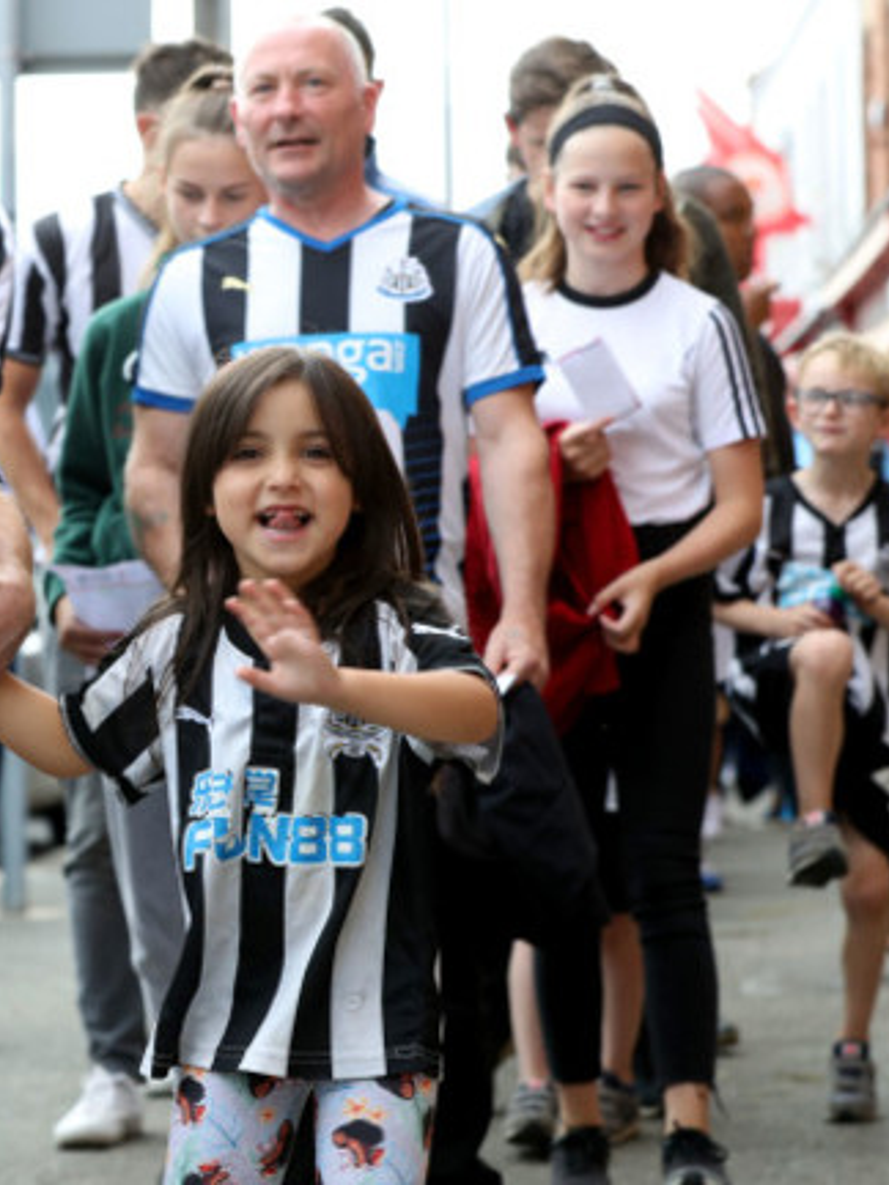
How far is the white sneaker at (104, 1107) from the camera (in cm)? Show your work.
Edge pixels: (53, 1126), (144, 1126)
Real size across the line of sight ≈ 21.1 cm
Size in the image = 144 - 53 = 91 px
Focal length ≈ 2840 px
Distance from the camera = focal length · real size / size in the image = 2840 · 21.1 / 91 = 658.5 cm
